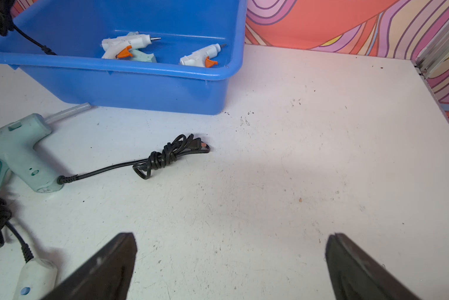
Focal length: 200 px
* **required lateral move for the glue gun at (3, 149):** Left.
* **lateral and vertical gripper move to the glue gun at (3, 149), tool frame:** Left: 370 mm, down: 75 mm.
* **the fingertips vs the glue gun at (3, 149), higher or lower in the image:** Lower.
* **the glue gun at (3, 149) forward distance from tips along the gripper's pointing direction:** 205 mm.
